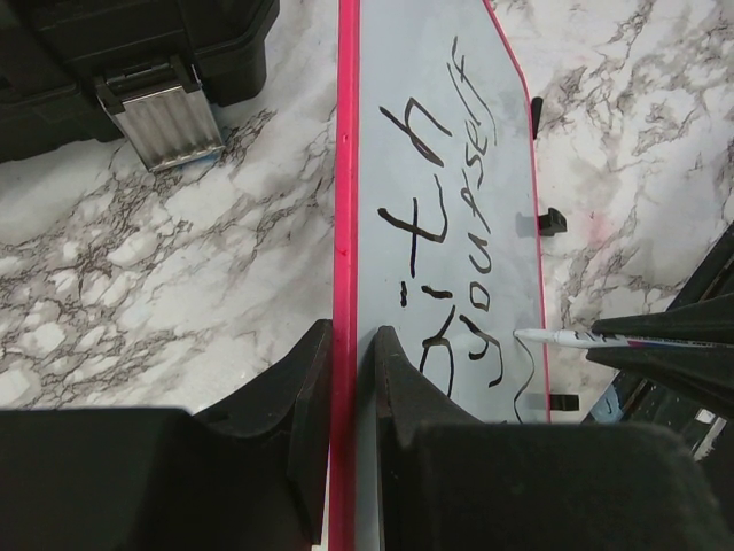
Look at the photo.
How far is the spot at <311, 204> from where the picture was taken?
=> About 38.0 cm.
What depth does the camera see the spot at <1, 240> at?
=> About 34.5 cm.
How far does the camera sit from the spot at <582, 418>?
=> About 37.8 cm.
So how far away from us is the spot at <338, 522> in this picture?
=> About 11.6 cm.
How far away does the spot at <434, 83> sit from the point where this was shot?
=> About 21.1 cm.
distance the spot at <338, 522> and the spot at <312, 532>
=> About 2.4 cm.
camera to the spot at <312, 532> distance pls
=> About 9.5 cm.
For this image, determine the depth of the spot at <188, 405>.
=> About 34.0 cm.
